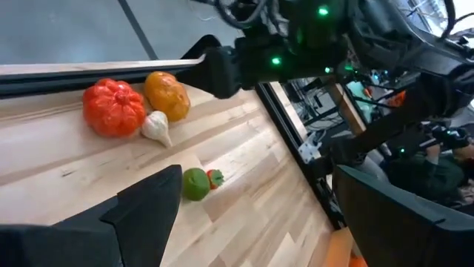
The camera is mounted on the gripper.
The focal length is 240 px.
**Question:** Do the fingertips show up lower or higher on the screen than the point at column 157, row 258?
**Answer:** Higher

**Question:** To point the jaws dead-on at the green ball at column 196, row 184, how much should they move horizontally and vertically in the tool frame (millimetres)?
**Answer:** Left: 75 mm and down: 139 mm

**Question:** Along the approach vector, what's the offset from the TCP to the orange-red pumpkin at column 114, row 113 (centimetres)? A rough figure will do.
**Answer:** 20 cm

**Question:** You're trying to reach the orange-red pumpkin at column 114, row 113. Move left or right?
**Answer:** Left

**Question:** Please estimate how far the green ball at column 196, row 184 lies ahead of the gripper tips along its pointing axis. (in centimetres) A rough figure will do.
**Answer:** 22 cm

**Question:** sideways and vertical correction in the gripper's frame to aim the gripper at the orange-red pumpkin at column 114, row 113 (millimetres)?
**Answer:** Left: 169 mm and down: 23 mm

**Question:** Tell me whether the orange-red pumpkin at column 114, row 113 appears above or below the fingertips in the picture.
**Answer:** Above

